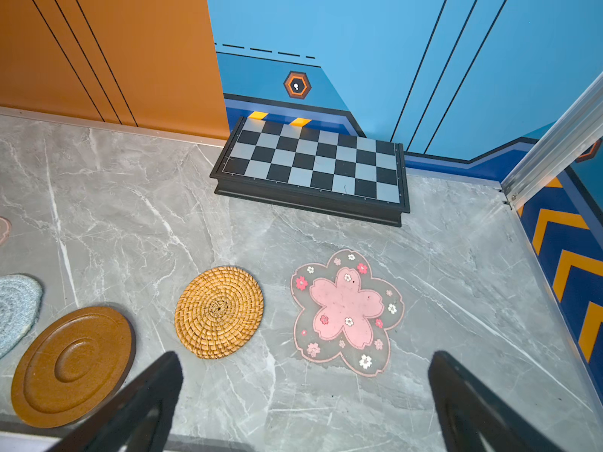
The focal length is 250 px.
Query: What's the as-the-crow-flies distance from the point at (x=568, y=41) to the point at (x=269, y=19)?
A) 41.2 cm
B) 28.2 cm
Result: A)
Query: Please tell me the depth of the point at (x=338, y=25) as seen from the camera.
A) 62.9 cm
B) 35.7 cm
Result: B)
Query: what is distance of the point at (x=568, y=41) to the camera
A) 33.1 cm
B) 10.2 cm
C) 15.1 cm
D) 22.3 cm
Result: A)
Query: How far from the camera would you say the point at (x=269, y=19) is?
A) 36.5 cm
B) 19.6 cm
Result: A)
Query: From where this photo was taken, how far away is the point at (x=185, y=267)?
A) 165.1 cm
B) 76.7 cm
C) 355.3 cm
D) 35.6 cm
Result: D)
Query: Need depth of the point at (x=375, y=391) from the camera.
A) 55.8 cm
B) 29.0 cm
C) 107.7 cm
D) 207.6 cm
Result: B)
